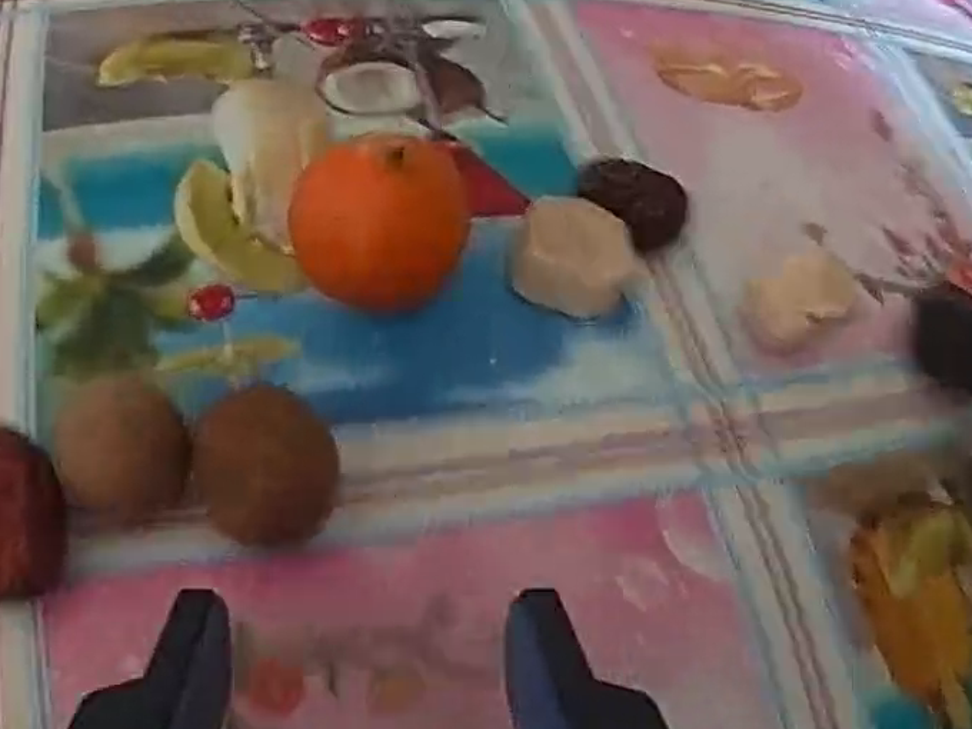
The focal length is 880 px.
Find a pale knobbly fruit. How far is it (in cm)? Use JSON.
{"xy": [573, 258], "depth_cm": 16.9}
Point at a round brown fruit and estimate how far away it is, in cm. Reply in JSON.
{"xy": [265, 452], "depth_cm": 13.0}
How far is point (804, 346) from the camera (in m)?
0.183
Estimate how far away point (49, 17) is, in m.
0.202
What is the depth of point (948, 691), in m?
0.146
